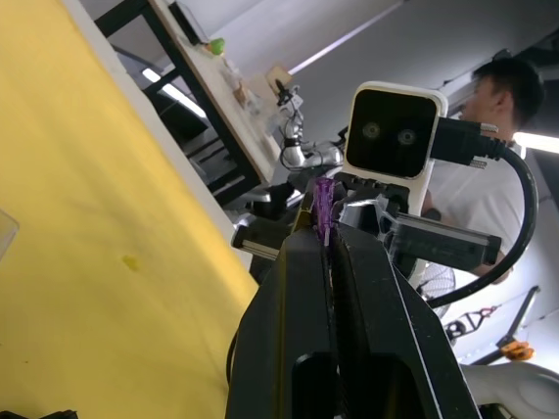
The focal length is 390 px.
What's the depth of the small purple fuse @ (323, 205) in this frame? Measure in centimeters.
9.6 cm
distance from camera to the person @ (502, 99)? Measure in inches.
39.7 in
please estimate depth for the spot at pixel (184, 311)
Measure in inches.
14.6 in
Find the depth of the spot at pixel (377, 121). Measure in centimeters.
20.0 cm
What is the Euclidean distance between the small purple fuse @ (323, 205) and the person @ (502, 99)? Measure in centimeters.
112.2 cm
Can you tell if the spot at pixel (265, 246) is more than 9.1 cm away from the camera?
yes
